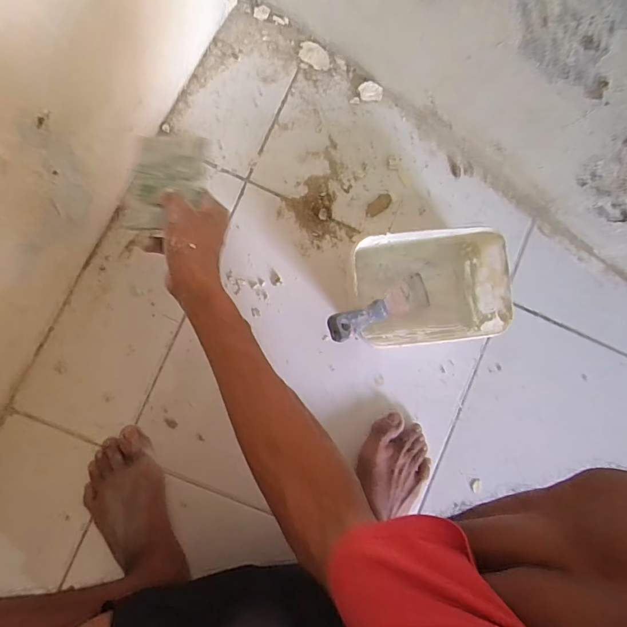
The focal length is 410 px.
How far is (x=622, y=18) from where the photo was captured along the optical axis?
33.6cm

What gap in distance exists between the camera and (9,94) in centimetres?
31.3

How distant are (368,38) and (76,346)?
0.555 meters

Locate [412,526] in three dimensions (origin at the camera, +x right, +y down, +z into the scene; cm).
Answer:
(6.8, 14.5, 28.2)

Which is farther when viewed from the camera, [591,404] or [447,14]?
[591,404]

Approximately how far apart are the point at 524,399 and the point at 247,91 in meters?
0.696

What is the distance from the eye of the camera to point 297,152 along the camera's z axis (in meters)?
0.578

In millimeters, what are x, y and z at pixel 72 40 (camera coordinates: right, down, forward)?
(-201, -228, 346)

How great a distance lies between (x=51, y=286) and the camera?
1.635 feet

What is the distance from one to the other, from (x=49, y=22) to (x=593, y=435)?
2.910 feet

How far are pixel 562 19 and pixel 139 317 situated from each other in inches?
21.94

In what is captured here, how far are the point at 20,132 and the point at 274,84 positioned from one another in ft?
1.143

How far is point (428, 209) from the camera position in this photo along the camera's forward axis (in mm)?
592

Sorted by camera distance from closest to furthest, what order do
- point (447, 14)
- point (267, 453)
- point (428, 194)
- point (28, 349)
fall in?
point (267, 453)
point (447, 14)
point (28, 349)
point (428, 194)

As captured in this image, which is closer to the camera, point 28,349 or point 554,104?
point 554,104

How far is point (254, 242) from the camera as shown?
56.7cm

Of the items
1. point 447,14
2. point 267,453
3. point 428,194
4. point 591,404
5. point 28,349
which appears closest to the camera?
point 267,453

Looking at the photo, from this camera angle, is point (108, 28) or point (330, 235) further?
point (330, 235)

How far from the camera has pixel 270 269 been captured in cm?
56.7

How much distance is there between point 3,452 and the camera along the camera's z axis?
0.531 metres

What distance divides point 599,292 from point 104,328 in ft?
2.357

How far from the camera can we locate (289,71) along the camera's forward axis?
1.907ft

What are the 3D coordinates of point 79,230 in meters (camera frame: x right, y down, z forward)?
(-0.276, -0.098, 0.490)
